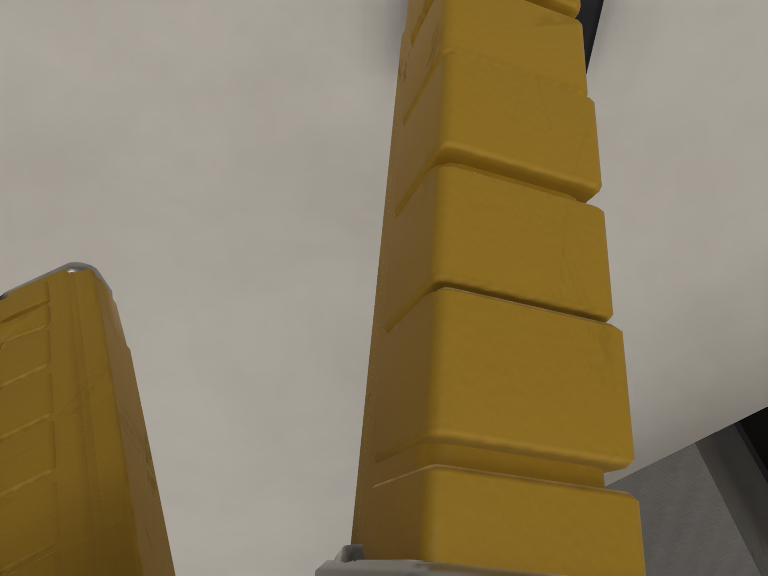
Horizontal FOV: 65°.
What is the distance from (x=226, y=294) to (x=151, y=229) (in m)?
0.048

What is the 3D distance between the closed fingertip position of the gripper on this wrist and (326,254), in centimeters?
14.5

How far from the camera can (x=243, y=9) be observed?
20.9 centimetres

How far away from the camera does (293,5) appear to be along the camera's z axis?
209 mm

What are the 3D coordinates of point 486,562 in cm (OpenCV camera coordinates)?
(0.7, 1.8, 3.9)

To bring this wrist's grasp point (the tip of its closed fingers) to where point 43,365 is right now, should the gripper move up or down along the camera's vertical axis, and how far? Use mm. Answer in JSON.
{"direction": "down", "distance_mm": 28}

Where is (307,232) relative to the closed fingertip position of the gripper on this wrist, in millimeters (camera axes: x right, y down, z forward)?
(-26, -12, 134)

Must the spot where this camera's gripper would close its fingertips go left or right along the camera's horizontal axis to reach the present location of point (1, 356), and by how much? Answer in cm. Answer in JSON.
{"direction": "left", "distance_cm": 6.6}

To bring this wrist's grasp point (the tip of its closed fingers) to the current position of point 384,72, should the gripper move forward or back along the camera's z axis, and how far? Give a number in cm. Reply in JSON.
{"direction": "forward", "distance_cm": 8.6}

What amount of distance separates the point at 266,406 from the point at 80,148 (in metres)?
0.181

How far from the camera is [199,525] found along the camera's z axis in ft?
1.487

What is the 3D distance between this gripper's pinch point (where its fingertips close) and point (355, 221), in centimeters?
13.2

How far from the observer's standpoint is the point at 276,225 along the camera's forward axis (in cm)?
27.1

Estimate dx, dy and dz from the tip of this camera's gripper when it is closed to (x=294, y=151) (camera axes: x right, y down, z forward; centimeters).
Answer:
(-2.8, -4.2, 10.6)

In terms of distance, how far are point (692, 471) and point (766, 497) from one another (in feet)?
2.912

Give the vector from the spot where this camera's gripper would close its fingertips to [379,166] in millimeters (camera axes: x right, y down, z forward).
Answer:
(7, -38, 113)

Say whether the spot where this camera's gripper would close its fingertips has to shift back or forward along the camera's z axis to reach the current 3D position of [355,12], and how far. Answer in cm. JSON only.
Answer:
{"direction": "forward", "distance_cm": 7.1}

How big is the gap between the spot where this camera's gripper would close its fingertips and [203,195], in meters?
0.139

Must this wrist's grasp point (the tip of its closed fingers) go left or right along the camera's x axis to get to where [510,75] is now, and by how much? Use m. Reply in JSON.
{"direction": "right", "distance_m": 0.021}

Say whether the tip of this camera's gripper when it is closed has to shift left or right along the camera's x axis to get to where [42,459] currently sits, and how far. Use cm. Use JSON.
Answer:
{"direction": "left", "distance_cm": 4.6}
